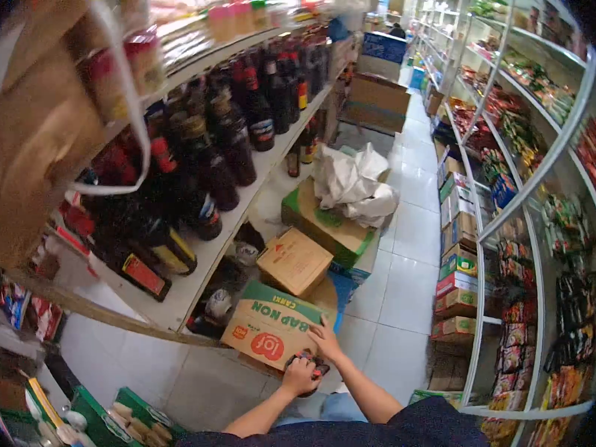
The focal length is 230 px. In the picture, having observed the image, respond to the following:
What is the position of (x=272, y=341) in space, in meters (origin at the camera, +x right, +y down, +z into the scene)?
(-0.067, 0.322, 0.562)

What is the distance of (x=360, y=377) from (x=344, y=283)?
0.494 m

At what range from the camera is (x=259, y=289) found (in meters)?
0.694

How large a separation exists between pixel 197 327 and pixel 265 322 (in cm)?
20.4

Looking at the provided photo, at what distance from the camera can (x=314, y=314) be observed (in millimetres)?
606

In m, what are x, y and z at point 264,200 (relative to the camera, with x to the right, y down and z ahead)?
(-0.150, -0.102, 1.022)

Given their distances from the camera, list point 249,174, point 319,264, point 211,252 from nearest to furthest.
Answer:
point 211,252 → point 249,174 → point 319,264

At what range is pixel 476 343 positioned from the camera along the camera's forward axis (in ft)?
2.198

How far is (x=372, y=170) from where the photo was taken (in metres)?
0.760

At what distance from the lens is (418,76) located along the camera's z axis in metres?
2.438

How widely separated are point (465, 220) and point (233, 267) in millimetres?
1389

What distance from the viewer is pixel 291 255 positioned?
0.716 m

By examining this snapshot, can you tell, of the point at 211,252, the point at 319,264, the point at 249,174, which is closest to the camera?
the point at 211,252

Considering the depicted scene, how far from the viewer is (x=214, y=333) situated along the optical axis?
0.583 m

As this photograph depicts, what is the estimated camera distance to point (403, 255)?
4.944 feet

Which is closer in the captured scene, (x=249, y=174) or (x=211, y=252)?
(x=211, y=252)

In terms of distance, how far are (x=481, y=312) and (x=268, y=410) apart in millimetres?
991

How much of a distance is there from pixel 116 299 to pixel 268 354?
0.443 m

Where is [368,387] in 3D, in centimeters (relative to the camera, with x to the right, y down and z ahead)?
(14.7, 33.3, 36.2)

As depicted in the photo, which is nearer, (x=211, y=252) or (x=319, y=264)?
(x=211, y=252)

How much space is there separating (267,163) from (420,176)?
6.962 feet

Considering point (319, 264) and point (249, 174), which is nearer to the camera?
point (249, 174)

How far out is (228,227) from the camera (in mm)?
543
